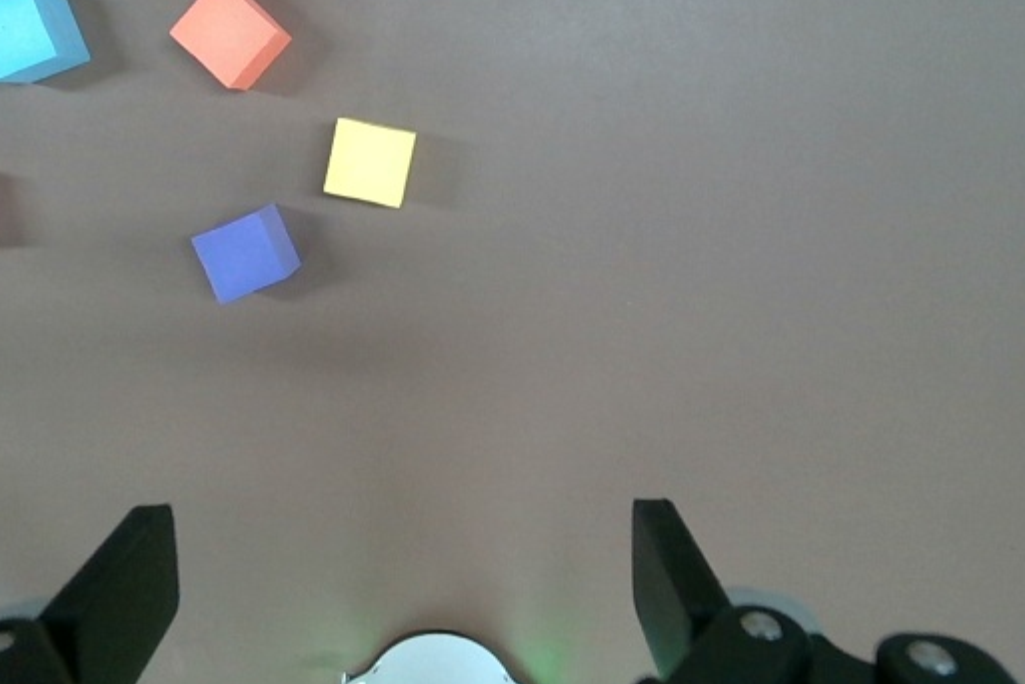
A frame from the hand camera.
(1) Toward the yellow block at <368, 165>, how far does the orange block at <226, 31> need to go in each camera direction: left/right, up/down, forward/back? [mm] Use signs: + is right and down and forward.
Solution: (+109, +103, +13)
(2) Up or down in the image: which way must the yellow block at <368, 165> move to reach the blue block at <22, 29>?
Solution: up
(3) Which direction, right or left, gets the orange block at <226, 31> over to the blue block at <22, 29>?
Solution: left
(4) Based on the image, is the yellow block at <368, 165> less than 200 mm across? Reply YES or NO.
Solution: YES
